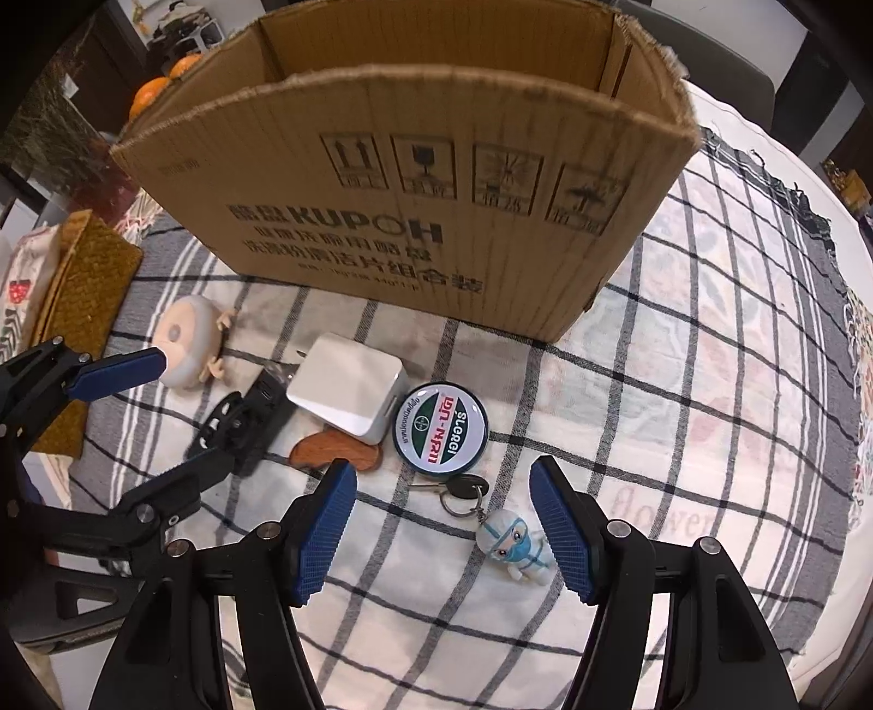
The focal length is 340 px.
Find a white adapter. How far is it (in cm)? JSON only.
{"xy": [353, 385], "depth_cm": 16.3}
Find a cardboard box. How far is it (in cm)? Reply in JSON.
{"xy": [474, 161], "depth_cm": 7.0}
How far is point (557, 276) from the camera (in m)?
0.112
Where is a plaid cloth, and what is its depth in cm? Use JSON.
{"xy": [698, 403], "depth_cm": 17.4}
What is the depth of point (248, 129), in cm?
6.6
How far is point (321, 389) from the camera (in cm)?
16.4
